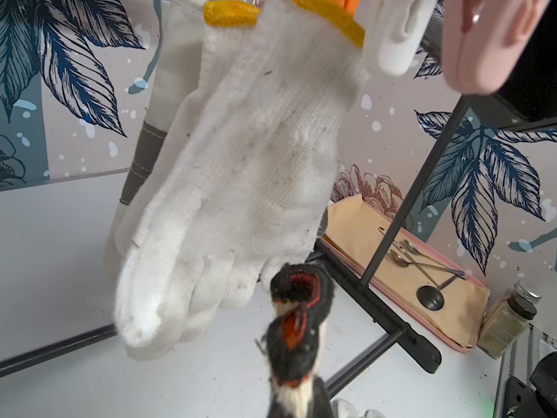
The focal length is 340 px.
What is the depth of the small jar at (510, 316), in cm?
57.3
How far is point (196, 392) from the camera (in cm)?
37.0
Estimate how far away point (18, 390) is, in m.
0.314
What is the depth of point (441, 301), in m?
0.658
